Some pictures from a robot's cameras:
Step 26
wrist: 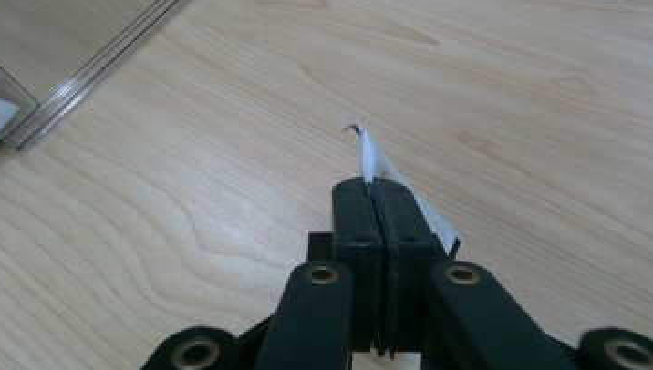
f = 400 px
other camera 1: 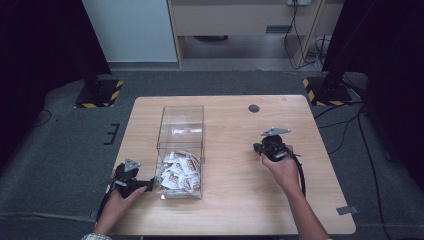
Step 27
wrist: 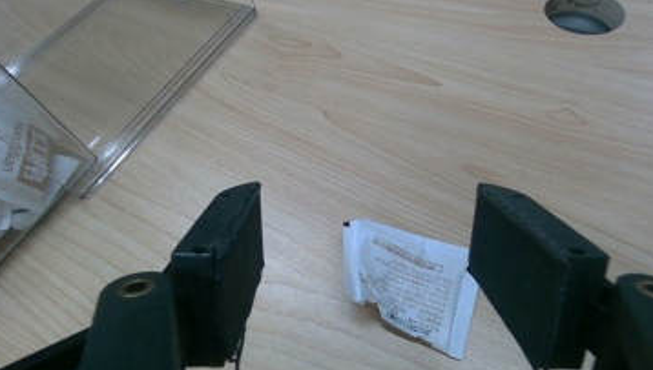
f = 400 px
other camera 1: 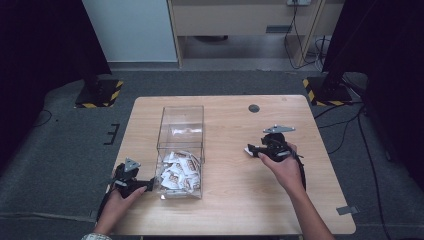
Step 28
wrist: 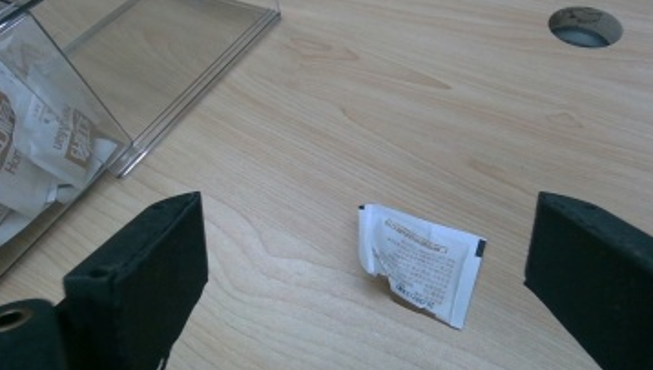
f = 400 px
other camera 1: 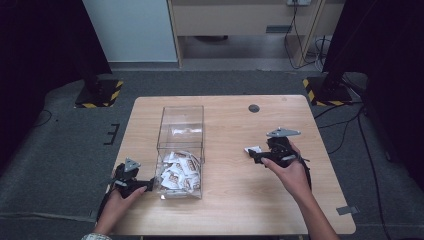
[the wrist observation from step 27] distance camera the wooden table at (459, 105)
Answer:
It's about 0.237 metres away.
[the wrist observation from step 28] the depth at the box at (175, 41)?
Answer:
It's 0.333 metres away.
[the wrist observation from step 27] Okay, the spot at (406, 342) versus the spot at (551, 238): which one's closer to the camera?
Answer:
Should be the spot at (551, 238).
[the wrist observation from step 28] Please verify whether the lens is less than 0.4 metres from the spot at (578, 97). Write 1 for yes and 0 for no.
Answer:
1
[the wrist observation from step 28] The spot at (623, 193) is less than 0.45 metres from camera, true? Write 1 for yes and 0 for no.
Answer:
1
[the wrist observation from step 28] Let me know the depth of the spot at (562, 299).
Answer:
Approximately 0.083 metres.
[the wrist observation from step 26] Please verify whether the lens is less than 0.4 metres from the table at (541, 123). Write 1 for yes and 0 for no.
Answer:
1
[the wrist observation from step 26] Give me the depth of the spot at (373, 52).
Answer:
Approximately 0.221 metres.
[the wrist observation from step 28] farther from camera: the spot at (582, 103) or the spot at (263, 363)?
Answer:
My answer is the spot at (582, 103).
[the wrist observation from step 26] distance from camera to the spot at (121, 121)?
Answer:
Maybe 0.210 metres.
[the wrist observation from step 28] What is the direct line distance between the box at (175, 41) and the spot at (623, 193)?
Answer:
Estimated: 0.337 metres.
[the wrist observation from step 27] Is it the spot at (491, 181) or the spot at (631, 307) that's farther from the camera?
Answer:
The spot at (491, 181) sits farther back.
